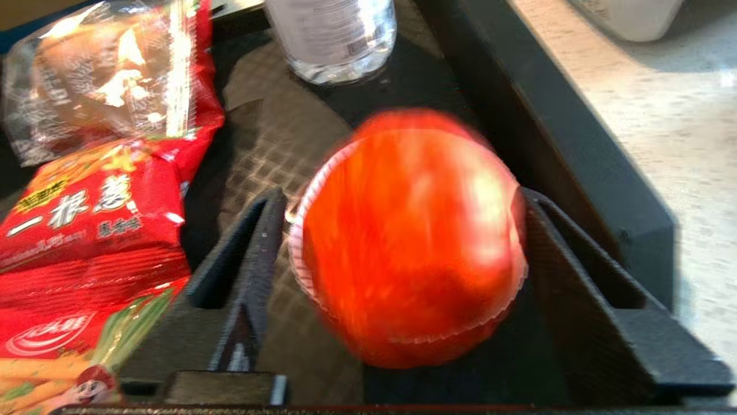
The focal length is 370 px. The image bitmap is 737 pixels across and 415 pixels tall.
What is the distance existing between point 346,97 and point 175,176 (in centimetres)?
11.1

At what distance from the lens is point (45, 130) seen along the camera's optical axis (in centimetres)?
20.1

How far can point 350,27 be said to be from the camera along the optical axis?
20.0 cm

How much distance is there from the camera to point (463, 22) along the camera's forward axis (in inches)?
8.63

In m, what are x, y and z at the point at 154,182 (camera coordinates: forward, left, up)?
(0.177, 0.102, 0.012)

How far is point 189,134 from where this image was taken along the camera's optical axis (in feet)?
0.665

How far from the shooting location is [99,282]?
6.39 inches

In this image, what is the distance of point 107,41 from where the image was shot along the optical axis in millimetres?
201

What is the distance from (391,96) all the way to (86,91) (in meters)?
0.168

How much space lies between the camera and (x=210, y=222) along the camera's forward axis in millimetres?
204

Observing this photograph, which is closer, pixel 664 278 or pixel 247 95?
pixel 664 278

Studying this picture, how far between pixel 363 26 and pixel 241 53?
0.113 meters

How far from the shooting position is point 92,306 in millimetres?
161

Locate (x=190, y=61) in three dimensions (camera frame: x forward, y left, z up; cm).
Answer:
(20.9, 9.9, 8.2)

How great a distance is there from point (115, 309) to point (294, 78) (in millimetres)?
170
